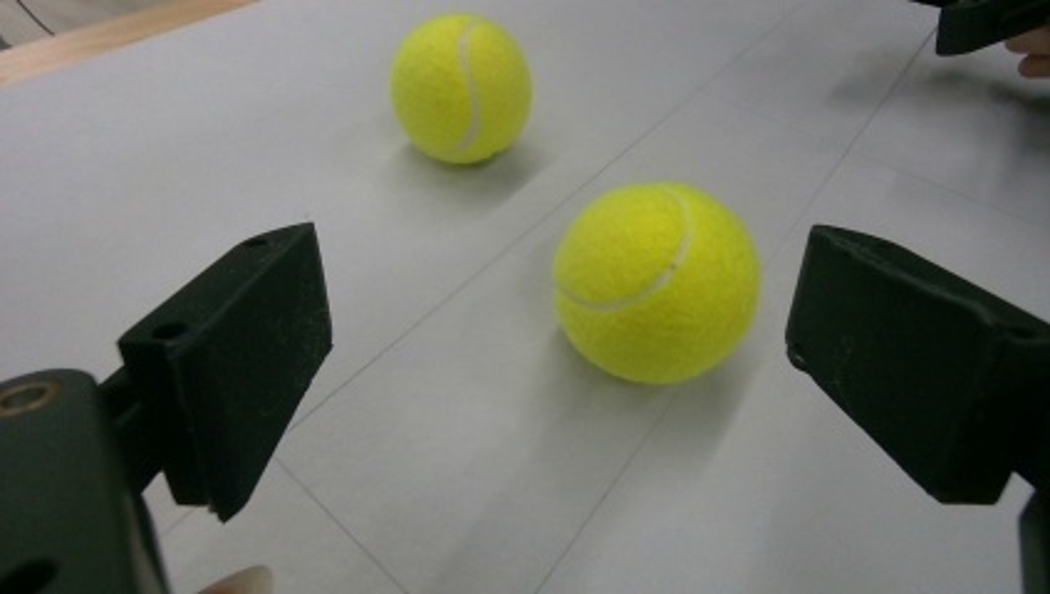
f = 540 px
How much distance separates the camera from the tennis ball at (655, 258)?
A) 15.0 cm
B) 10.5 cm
A
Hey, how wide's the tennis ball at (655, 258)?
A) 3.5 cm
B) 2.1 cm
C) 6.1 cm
C
